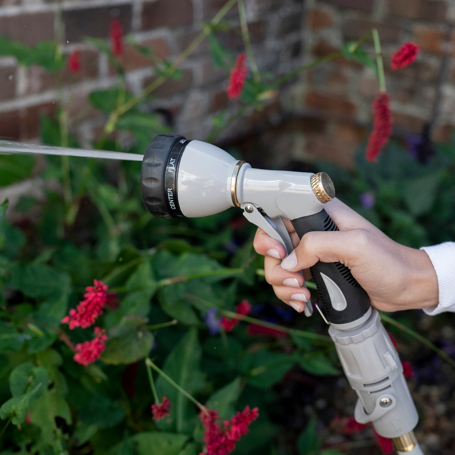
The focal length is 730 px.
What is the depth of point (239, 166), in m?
0.566
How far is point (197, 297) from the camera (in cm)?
71.7
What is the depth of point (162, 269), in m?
0.715
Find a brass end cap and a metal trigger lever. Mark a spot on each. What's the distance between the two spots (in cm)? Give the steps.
Brass end cap: pixel (322, 187), depth ≈ 55.4 cm
Metal trigger lever: pixel (274, 233), depth ≈ 60.0 cm
Difference across the image ≈ 4.9 cm
Depth difference = 60.0 − 55.4 = 4.6 cm
Total distance = √(difference across the image² + depth difference²) = √(4.9² + 4.6²) = 6.7 cm
